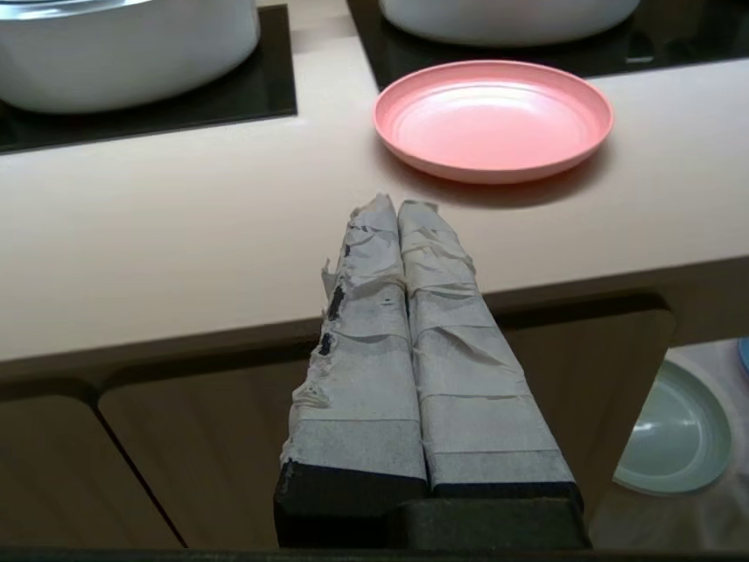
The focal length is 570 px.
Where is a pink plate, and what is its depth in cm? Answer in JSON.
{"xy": [482, 121], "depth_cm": 51.0}
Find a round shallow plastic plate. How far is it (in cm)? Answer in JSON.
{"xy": [681, 442], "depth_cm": 70.0}
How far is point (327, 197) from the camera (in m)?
0.449
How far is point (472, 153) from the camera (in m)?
0.470
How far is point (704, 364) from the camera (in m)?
0.792
